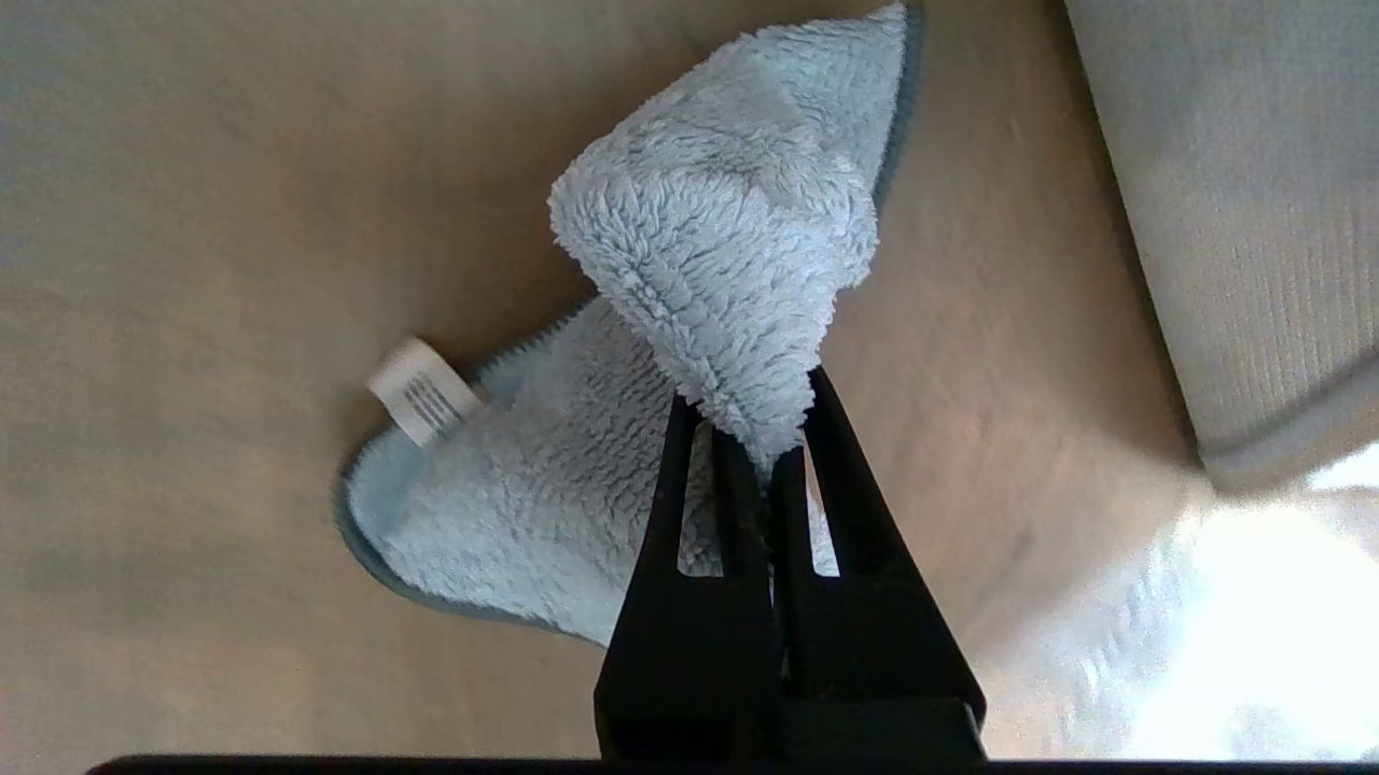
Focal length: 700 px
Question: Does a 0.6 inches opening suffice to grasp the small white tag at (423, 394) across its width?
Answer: nope

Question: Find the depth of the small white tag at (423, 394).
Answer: About 7.6 inches.

